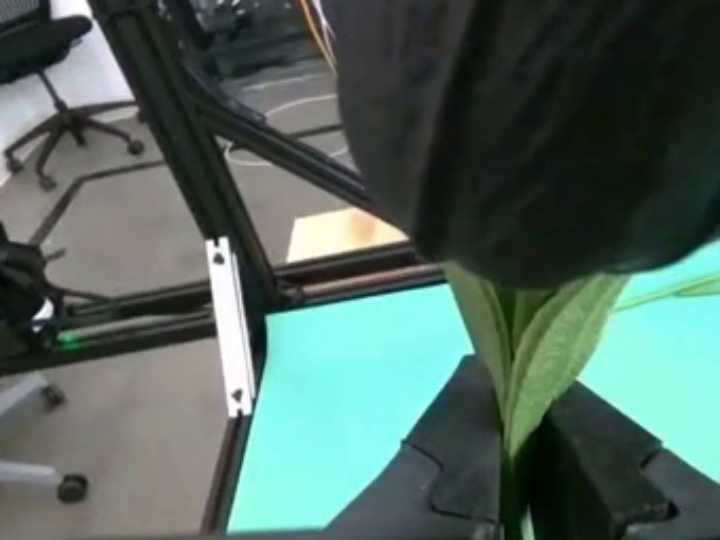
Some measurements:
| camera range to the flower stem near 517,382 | 0.3 feet |
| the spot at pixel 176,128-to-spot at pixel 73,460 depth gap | 4.2 feet |
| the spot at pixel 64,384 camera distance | 6.9 feet |
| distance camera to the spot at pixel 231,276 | 2.0 feet |
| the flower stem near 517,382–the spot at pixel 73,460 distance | 6.4 feet |
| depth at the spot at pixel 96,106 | 11.7 feet |
